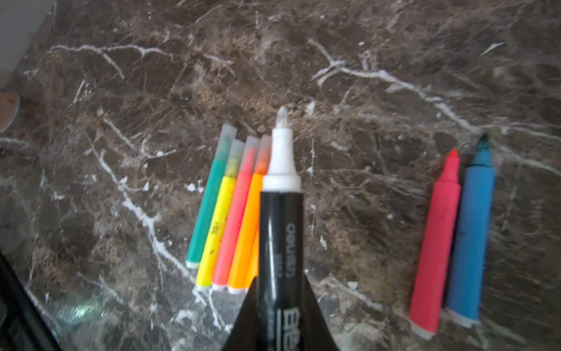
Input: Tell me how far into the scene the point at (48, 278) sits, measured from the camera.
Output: Roughly 247 mm.
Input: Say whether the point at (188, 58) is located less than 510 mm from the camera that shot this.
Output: Yes.
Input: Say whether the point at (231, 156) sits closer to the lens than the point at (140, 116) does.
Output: Yes.
